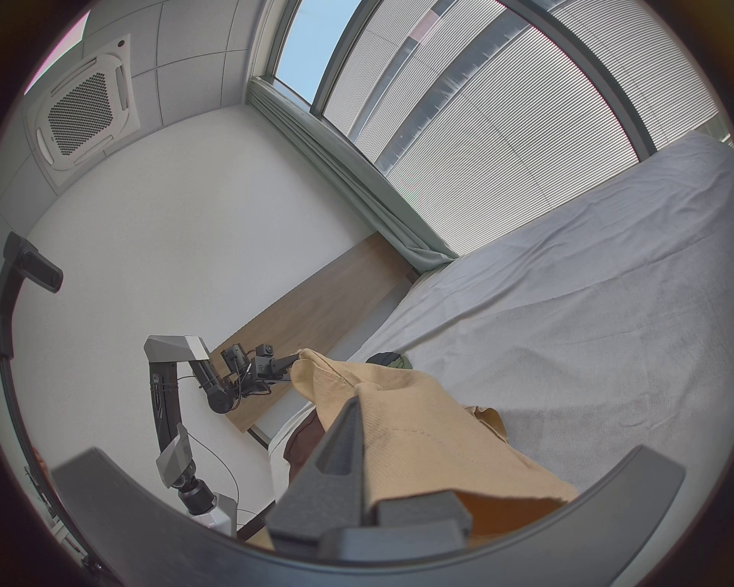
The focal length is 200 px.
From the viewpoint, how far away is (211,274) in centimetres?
91.6

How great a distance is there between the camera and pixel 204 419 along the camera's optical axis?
671mm

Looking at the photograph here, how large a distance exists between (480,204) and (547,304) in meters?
0.873

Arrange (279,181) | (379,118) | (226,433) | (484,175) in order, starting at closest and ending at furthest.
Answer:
(226,433)
(484,175)
(379,118)
(279,181)

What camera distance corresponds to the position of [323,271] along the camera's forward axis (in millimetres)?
1183

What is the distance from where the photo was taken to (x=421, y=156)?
1.034m

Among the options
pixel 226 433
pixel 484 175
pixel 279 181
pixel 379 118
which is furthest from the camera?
pixel 279 181

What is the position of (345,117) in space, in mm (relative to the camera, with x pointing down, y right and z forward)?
(-1320, -159, 1174)

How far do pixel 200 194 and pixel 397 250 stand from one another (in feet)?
4.673

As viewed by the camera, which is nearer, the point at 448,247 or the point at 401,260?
the point at 448,247

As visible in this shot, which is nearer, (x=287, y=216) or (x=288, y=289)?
(x=288, y=289)

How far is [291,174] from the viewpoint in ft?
4.410

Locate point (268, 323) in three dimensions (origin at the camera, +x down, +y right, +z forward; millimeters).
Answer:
(156, -503, 955)

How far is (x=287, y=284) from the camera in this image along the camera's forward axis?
3.618 feet

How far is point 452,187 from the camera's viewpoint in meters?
1.032

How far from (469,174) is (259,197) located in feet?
4.388

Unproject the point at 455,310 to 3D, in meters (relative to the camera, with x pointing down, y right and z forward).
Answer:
(0.061, 0.315, 0.664)

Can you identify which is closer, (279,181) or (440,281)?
(440,281)

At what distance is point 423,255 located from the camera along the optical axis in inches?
50.31

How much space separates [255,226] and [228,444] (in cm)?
122.1

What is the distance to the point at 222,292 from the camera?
3.029 feet

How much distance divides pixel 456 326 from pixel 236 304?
3.403 ft

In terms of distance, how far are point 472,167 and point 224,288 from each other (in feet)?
4.959
